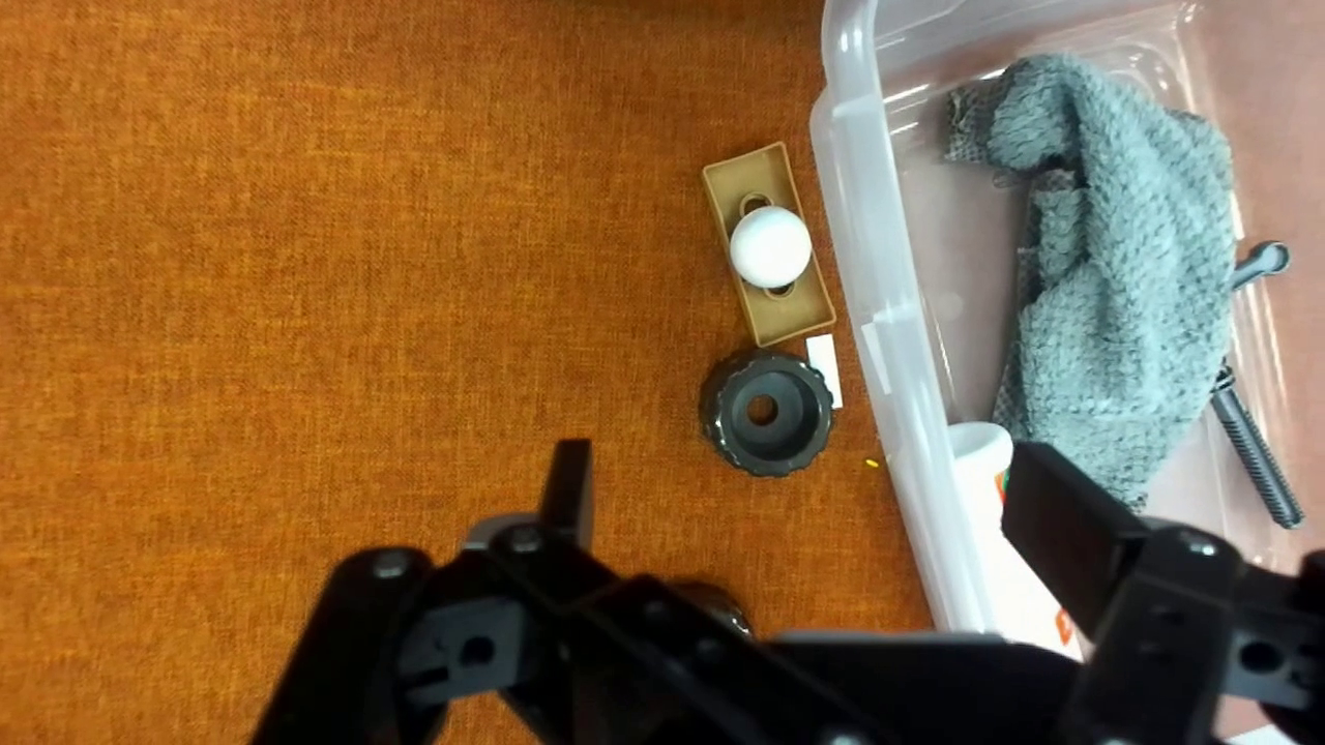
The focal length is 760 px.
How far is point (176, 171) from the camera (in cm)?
33.9
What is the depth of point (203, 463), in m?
0.356
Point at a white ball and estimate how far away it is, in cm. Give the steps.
Position in the image: (770, 236)
Edge pixels: (741, 276), (799, 218)
Apparent size = √((799 - 741)² + (276 - 218)²) = 82 px
Physical size ≈ 3.6 cm
Distance from the camera = focal length × physical size / apparent size = 760 × 3.6 / 82 = 33.4 cm
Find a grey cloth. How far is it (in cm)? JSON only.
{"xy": [1124, 161], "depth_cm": 31.1}
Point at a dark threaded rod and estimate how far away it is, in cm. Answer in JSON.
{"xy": [1244, 436], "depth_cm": 37.5}
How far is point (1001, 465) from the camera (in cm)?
33.5
